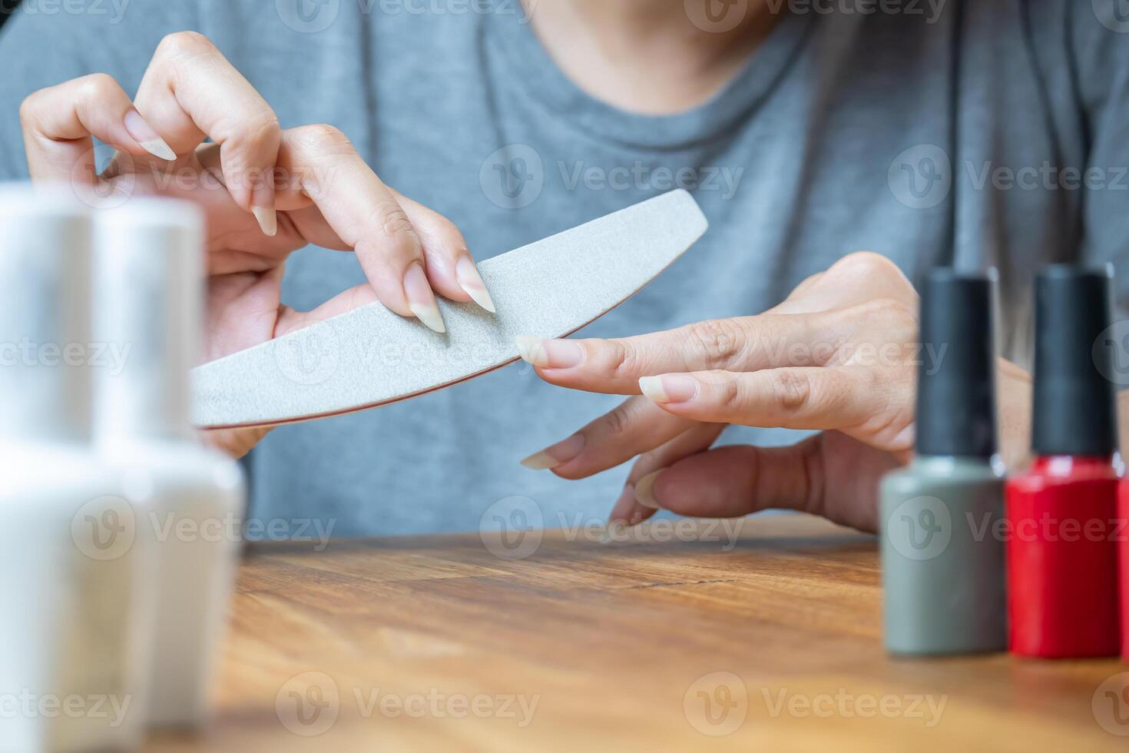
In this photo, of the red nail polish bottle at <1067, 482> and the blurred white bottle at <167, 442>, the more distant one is the red nail polish bottle.
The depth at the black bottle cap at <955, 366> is 12 inches.
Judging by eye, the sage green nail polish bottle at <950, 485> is 12 inches from the camera.
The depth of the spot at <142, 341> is 10 inches.
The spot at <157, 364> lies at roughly 10 inches from the camera.
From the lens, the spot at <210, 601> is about 10 inches away.
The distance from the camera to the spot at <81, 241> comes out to 10 inches.
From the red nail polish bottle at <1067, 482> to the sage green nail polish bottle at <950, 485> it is 1 inch.
